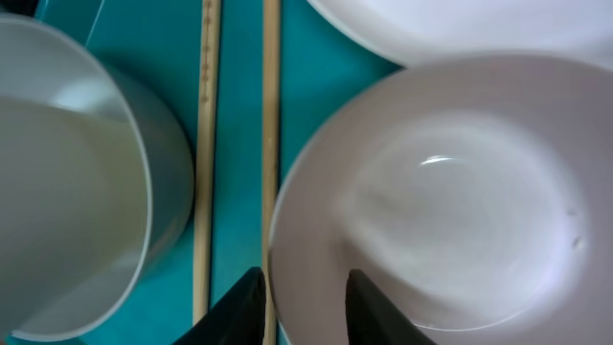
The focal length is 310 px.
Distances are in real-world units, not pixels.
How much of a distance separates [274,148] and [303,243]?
1.86 inches

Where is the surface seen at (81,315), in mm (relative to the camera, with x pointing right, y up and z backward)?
(-89, -58, -124)

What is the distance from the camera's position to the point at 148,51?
14.7 cm

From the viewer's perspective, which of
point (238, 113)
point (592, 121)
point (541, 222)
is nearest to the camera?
point (592, 121)

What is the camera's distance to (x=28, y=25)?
0.105 meters

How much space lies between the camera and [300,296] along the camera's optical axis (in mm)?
104

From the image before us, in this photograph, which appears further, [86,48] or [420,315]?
[86,48]

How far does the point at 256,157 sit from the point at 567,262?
4.90 inches

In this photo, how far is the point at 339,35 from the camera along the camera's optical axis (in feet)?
0.420

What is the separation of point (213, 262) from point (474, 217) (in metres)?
0.119

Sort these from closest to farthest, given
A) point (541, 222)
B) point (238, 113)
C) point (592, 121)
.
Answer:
1. point (592, 121)
2. point (541, 222)
3. point (238, 113)

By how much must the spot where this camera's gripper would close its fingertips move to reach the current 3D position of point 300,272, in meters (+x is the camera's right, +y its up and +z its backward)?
(-0.001, 0.000, -0.011)

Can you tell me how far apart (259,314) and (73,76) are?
13.8 cm

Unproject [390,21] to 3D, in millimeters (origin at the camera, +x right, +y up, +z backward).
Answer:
(33, 57, -118)

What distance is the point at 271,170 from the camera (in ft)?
0.454

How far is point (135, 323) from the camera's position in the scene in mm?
169

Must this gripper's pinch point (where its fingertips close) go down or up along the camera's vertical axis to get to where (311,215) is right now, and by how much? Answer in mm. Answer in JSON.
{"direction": "up", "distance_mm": 19}

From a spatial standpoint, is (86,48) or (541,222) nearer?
(541,222)

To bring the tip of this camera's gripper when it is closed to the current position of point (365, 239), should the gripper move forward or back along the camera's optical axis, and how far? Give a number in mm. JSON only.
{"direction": "forward", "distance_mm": 30}

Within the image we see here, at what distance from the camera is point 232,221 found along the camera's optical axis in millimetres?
148

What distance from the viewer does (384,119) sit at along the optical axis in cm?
10.6

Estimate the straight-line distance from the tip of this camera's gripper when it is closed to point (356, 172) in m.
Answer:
0.047

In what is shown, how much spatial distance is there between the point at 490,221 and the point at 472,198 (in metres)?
0.011

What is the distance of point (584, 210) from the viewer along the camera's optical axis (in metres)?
0.102

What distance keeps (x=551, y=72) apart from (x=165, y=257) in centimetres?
17.2

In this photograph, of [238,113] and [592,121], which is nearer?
[592,121]

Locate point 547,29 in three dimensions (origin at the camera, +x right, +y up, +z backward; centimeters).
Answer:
(8.6, 5.0, -10.9)
